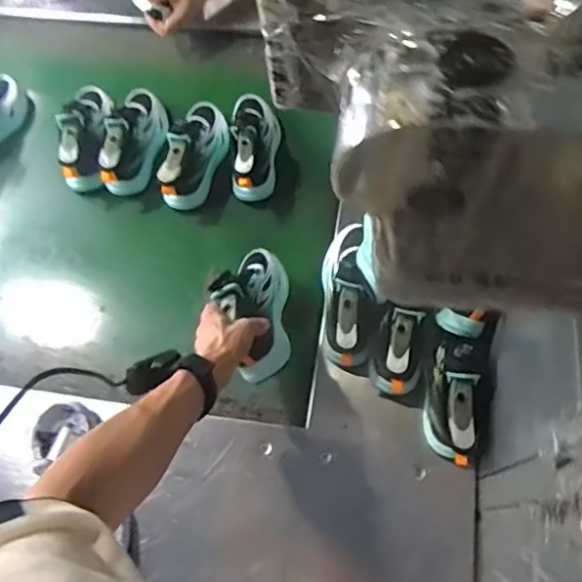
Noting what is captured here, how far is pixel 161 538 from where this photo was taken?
803 millimetres

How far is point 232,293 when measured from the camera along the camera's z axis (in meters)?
0.74

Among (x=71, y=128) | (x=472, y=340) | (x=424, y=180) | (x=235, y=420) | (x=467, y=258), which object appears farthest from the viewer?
(x=71, y=128)

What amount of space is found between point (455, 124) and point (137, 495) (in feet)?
1.38

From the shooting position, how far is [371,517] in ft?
2.52

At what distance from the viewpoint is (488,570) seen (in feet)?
2.22

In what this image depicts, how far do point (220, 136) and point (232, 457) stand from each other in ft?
1.86

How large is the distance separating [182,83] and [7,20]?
35.6cm

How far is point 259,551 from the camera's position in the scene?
769mm

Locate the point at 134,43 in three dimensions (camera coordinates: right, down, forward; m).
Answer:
(-0.327, -0.526, 1.153)

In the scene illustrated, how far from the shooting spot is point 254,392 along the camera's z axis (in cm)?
86.8

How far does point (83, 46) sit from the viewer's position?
1144mm

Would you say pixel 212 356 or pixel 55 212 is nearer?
pixel 212 356

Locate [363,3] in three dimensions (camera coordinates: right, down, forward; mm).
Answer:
(38, -149, 273)

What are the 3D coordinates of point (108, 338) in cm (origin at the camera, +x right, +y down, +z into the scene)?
(-31.5, 7.8, 101.0)

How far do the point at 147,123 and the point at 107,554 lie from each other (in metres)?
0.81

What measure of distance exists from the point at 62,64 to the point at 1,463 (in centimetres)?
76.7

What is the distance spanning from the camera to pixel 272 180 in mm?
978

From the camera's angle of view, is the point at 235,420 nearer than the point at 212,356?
No

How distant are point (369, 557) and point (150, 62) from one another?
1.02m

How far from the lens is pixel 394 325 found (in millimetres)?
749

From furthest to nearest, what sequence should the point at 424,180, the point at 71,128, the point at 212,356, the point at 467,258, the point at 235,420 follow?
the point at 71,128, the point at 235,420, the point at 212,356, the point at 467,258, the point at 424,180

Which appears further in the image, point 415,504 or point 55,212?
point 55,212
